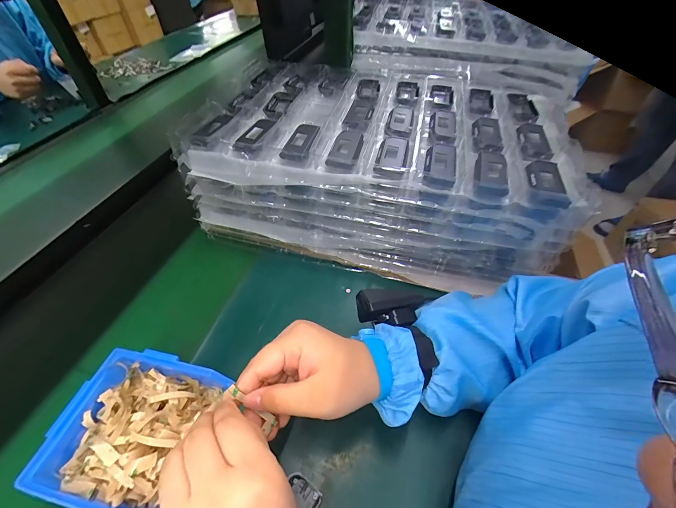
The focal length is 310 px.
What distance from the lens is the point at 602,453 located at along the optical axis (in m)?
0.19

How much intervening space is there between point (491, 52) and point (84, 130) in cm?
98.1

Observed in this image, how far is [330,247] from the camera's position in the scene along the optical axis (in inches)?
17.86

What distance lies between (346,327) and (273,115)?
12.54 inches

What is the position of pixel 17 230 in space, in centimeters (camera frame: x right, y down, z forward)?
(-71.3, -5.2, 68.1)

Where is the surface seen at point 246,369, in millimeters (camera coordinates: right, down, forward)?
(-73, 93, 246)

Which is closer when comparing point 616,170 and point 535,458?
point 535,458

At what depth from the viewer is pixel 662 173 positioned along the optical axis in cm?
130.7

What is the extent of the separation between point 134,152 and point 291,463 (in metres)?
0.99

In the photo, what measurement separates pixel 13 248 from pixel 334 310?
0.74m

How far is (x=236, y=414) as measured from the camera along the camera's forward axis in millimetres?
206

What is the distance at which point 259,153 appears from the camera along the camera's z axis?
0.38 meters

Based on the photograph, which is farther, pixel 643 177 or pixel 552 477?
pixel 643 177

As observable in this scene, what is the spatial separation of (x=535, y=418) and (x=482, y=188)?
0.733 feet

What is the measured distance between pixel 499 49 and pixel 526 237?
420 mm

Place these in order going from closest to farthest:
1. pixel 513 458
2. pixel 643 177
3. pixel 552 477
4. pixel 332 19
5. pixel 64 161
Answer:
pixel 552 477, pixel 513 458, pixel 332 19, pixel 64 161, pixel 643 177

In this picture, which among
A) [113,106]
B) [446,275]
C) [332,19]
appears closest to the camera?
[446,275]

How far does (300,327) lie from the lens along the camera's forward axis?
0.26 metres

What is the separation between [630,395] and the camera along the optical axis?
0.633ft

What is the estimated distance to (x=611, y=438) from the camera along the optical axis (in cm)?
19.1

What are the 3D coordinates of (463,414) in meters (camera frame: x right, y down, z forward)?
(0.139, 0.177, 0.338)

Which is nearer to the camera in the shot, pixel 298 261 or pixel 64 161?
pixel 298 261

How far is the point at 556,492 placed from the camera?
19.2cm
